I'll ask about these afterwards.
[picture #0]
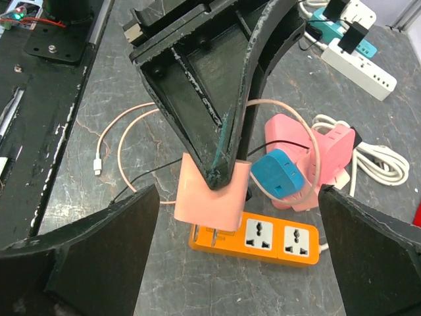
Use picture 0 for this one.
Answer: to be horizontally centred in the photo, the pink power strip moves left.
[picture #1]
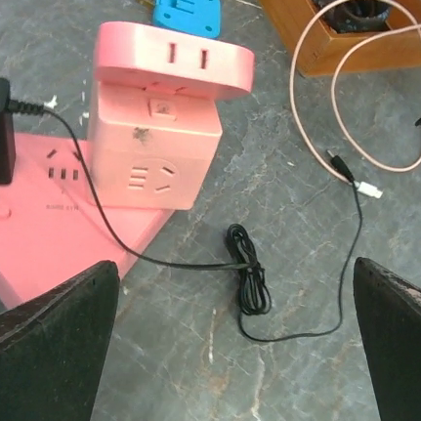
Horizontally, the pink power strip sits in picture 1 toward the left.
